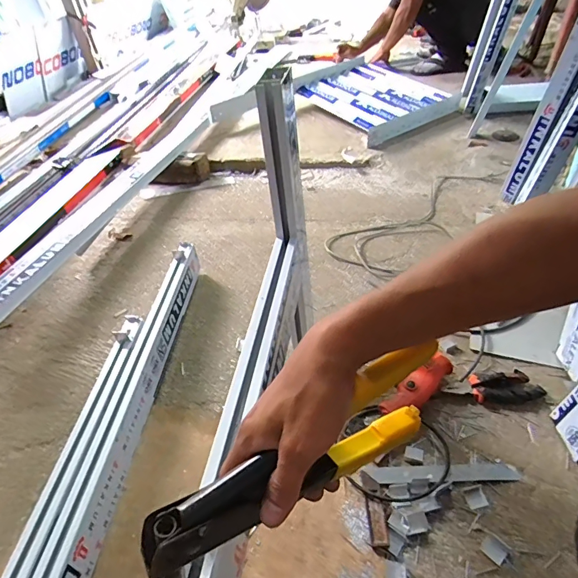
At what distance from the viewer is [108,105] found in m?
1.98

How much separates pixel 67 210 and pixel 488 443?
128.7 cm

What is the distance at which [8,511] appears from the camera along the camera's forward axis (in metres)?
0.67

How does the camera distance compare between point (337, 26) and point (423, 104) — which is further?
point (337, 26)

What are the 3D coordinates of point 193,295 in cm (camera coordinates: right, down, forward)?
(-23.9, 1.6, 102.3)

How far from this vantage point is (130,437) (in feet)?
2.28

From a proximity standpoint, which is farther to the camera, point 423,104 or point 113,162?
point 423,104

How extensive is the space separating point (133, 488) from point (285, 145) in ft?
1.92

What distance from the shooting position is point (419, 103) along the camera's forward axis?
5.179 feet

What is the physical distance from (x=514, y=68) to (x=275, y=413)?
2.18 metres

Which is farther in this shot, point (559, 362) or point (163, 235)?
point (163, 235)

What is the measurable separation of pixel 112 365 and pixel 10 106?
1.84 metres

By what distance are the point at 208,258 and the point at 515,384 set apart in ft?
2.55

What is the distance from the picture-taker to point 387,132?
142.9 cm

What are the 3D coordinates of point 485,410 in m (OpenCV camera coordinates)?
(0.348, 0.216, 0.727)

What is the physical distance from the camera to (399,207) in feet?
3.96

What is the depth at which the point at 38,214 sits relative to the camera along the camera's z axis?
1.25 metres

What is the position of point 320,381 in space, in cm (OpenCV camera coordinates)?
(2.1, 6.1, 27.1)

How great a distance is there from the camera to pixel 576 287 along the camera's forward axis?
0.28 m

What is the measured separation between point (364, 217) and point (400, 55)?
1392mm

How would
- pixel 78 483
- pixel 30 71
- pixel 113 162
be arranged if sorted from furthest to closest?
pixel 30 71
pixel 113 162
pixel 78 483

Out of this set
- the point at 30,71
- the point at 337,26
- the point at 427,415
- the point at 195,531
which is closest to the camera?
the point at 195,531

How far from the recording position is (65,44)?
86.80 inches
